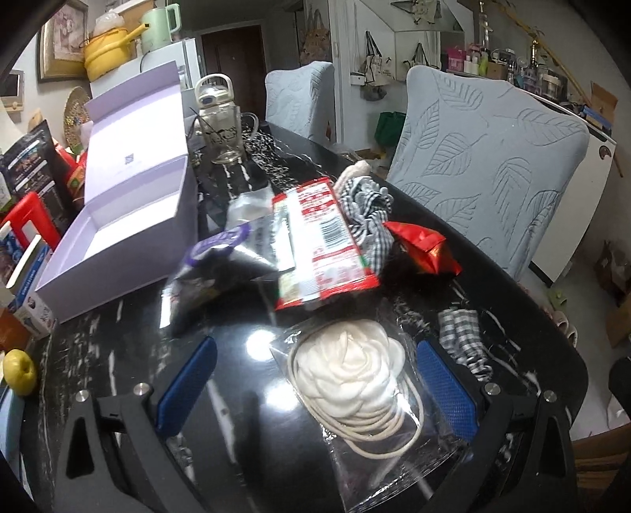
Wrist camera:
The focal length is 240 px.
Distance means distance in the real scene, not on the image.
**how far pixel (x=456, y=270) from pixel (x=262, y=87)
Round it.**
163 inches

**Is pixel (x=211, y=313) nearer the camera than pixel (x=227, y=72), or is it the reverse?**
pixel (x=211, y=313)

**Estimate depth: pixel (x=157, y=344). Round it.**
6 inches

